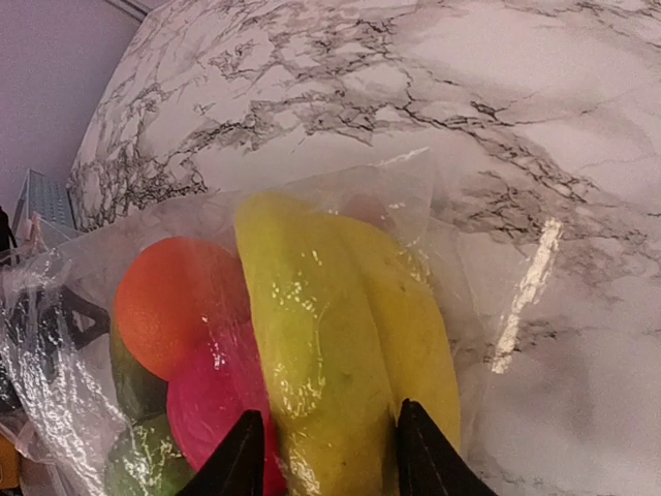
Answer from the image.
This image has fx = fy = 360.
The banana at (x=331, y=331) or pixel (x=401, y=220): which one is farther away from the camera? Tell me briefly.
Pixel (x=401, y=220).

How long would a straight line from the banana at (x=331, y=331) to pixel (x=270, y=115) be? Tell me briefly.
18.8 centimeters or so.

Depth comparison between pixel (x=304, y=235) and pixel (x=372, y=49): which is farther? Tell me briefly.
Pixel (x=372, y=49) is more distant.

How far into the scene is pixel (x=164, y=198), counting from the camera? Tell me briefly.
Maybe 28.9 centimeters.

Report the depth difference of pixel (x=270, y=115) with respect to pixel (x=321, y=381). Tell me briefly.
15.4 centimeters farther.

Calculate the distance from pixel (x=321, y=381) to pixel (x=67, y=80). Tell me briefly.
~78.4 centimeters

